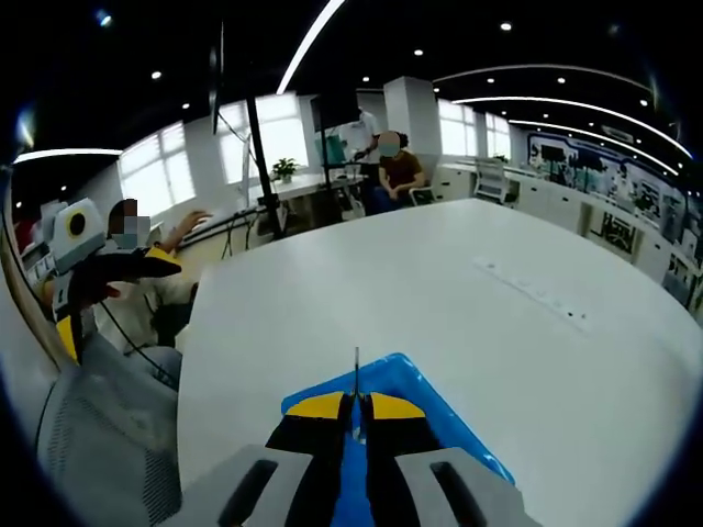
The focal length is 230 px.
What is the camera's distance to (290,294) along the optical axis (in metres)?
0.411

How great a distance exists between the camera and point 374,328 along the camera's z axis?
0.315 meters

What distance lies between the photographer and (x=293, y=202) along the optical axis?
259.0cm

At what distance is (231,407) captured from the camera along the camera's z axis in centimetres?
21.4

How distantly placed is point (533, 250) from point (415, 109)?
12.397 ft

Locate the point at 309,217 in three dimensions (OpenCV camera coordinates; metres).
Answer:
(-0.538, -0.746, 2.627)

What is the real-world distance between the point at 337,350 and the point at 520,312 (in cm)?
28.5

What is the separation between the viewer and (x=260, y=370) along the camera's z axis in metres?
0.265

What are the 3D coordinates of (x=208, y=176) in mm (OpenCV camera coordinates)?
(-2531, -1813, 3109)

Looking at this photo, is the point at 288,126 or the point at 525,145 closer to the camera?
the point at 288,126

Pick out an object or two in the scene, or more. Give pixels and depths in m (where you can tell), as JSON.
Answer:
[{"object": "container", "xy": [450, 433], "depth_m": 0.143}, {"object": "tweezers", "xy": [357, 373]}]

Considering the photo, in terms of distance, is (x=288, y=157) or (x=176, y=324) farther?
(x=288, y=157)

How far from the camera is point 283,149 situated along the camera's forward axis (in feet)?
11.546

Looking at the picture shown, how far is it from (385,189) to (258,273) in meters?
1.819

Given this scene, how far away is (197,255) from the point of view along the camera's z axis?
3.009 metres

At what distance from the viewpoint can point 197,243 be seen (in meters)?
3.614

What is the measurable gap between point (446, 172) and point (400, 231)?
9.746 feet

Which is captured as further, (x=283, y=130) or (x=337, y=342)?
(x=283, y=130)
